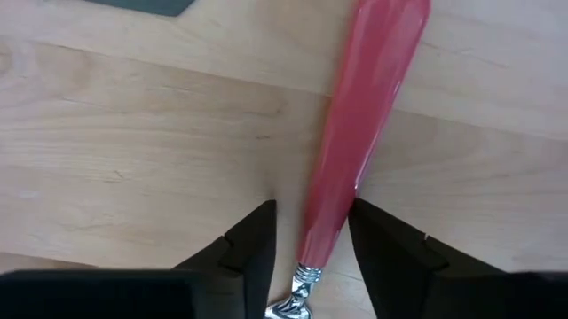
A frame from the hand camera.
What's farther from the viewpoint: the surface at (11, 218) or the surface at (93, 99)?
The surface at (11, 218), it's more distant.
Report the point-to-point distance between the surface at (93, 99) and the surface at (282, 268).
Close to 102 mm.
Is it the case that the surface at (185, 286) is closer to the camera than the surface at (310, 175)? Reply YES or NO.
YES
The surface at (282, 268) — depth?
134 mm.
